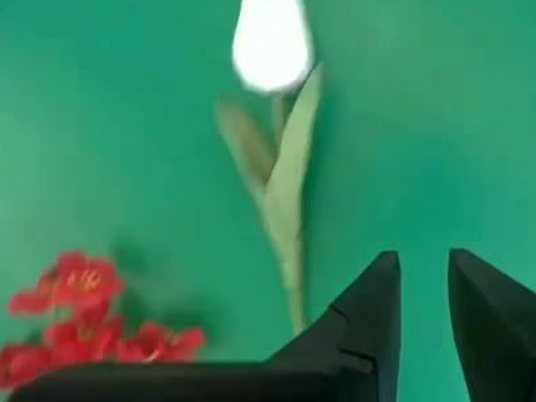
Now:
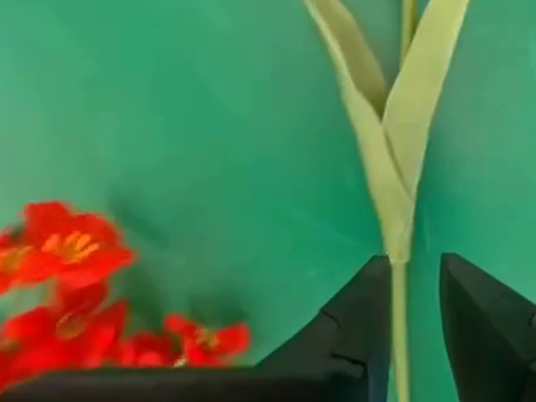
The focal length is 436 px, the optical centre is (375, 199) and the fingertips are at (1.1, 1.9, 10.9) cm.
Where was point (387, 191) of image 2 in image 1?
[278, 239]
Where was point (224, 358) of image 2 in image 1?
[186, 352]
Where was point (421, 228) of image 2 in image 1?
[309, 259]
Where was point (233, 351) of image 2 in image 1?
[192, 348]
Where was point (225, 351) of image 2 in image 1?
[187, 348]
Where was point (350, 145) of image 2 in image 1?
[253, 209]
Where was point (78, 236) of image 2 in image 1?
[90, 273]
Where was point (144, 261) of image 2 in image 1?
[133, 288]
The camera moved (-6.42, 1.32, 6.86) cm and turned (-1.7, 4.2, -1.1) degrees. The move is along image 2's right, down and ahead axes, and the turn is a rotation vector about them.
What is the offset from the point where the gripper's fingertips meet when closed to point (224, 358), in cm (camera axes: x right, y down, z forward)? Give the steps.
In image 1: (186, 352)
Lens distortion: small
Without the rotation = (186, 352) rotated by (1.7, -4.2, 1.1) degrees = (146, 339)
Shift in x = 146 - 224 = -78 px
Pixels from centre = 146 - 375 = -229 px
Depth = (focal length * move right - pixels from centre * move ahead) / shift = (436 * (-6.42) - (-229) * 6.86) / (-78) = (-2799.12 - (-1570.94)) / (-78) = -1228.18 / (-78) = 15.7 cm
Right of the camera = (x - centre x) * depth / focal length = (224 - 375) * 15.7 / 436 = -5.4 cm
Down from the camera = (y - centre y) * depth / focal length = (358 - 199) * 15.7 / 436 = 5.7 cm
From the fingertips = (right, down, depth) - fingertips = (-5.4, 5.7, 15.7) - (1.1, 1.9, 10.9) = (-6.5, 3.8, 4.8) cm
Would closing now pinch that exact spot? no
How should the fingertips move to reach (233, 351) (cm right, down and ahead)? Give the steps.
In image 1: (192, 348)
Lens distortion: small
Without the rotation = (192, 348) rotated by (1.7, -4.2, 1.1) degrees = (152, 335)
Shift in x = 152 - 233 = -81 px
Pixels from centre = 152 - 375 = -223 px
Depth = (focal length * move right - pixels from centre * move ahead) / shift = (436 * (-6.42) - (-223) * 6.86) / (-81) = (-2799.12 - (-1529.78)) / (-81) = -1269.34 / (-81) = 15.7 cm
Right of the camera = (x - centre x) * depth / focal length = (233 - 375) * 15.7 / 436 = -5.1 cm
Down from the camera = (y - centre y) * depth / focal length = (351 - 199) * 15.7 / 436 = 5.5 cm
From the fingertips = (right, down, depth) - fingertips = (-5.1, 5.5, 15.7) - (1.1, 1.9, 10.9) = (-6.2, 3.6, 4.8) cm
Would closing now pinch that exact spot? no
